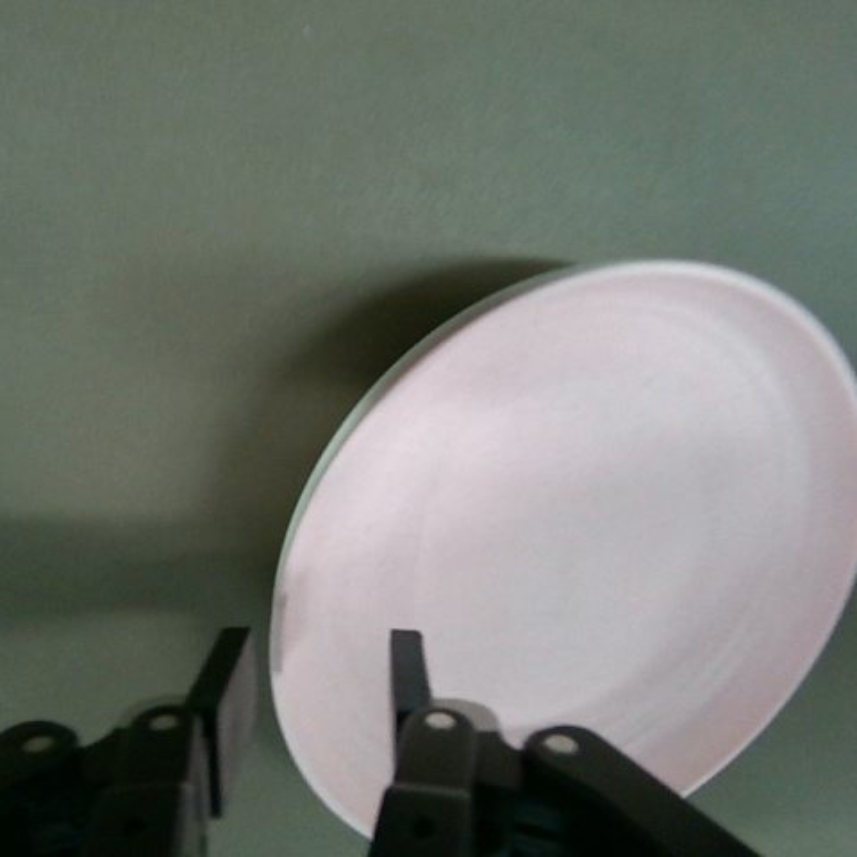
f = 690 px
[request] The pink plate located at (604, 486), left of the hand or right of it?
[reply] right
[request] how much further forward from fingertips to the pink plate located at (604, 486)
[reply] 47 mm
